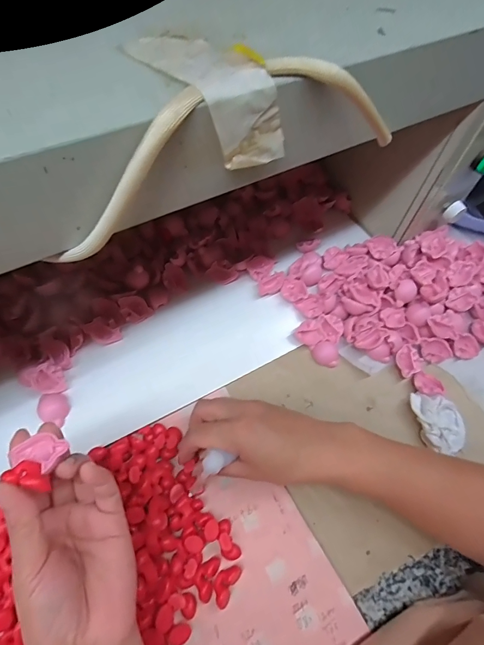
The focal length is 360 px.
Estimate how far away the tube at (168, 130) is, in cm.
20.5
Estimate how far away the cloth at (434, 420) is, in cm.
37.8
